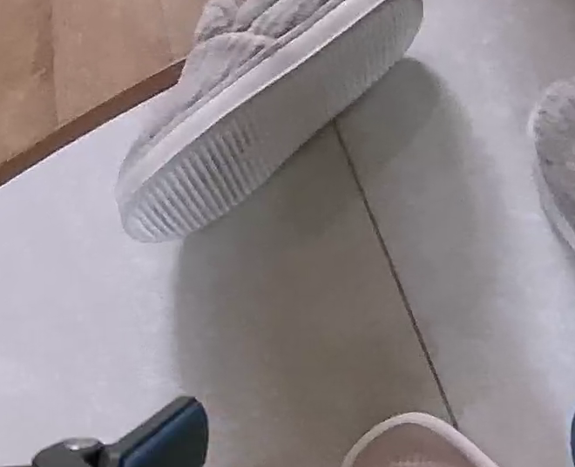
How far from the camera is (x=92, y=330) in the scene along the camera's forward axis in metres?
0.50

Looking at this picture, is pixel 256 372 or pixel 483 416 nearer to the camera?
pixel 483 416

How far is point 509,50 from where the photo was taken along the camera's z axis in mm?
469

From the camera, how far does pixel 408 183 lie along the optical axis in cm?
45.4

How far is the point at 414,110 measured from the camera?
474 mm

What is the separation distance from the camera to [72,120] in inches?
23.37

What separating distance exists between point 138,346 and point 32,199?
0.20 metres

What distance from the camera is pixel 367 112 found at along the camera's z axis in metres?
0.49

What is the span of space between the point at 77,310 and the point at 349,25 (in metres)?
0.30

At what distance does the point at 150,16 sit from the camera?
615mm

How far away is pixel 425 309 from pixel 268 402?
0.12 meters

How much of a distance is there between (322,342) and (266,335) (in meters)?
0.04

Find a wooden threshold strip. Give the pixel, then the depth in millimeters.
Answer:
(50, 140), 594 millimeters

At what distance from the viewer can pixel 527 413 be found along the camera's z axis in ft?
1.21

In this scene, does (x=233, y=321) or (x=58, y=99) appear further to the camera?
(x=58, y=99)

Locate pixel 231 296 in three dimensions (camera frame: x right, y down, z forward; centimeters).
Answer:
(-4.1, 4.5, 46.7)

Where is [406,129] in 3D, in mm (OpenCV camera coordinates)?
(87, -78, 470)

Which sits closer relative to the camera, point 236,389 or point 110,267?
point 236,389
